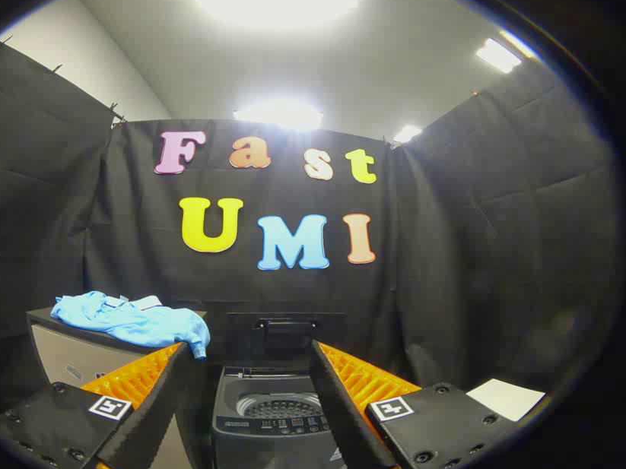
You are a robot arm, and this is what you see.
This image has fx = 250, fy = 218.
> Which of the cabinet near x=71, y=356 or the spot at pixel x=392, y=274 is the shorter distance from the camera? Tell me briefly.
Looks like the cabinet near x=71, y=356.
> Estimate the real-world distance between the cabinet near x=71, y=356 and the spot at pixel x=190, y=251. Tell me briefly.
Straight line: 0.87m.
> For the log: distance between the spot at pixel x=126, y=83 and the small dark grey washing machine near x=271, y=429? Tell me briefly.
Around 2.70m, point to point.
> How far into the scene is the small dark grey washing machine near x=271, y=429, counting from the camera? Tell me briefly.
That's 0.36m.
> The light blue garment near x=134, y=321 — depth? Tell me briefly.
It's 0.34m away.
